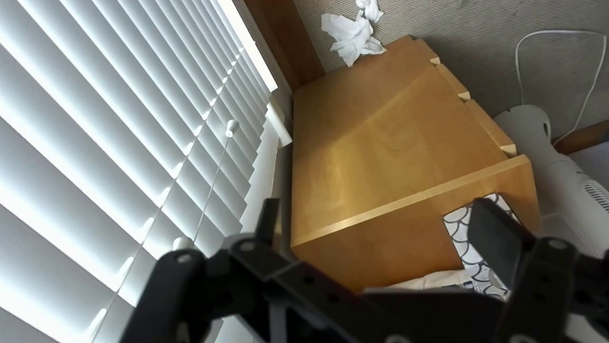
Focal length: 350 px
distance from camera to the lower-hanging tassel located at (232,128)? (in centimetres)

Around 50.5 centimetres.

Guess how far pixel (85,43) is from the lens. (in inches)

Around 11.8 inches.

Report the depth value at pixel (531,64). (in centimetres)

Around 127.9 centimetres.

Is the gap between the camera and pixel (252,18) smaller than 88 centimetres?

No.

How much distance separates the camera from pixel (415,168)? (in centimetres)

Around 72.7 centimetres.

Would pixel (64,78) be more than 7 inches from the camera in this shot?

Yes.

